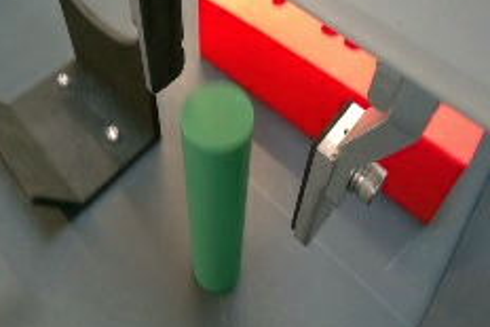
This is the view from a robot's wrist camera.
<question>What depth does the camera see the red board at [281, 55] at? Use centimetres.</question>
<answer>Approximately 25.8 centimetres.</answer>
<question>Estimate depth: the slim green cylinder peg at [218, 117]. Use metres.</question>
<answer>About 0.143 metres from the camera.</answer>
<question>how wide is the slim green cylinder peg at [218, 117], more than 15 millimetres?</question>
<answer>Yep.</answer>
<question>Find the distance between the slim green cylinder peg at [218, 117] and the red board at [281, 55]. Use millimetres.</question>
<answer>Roughly 139 millimetres.</answer>
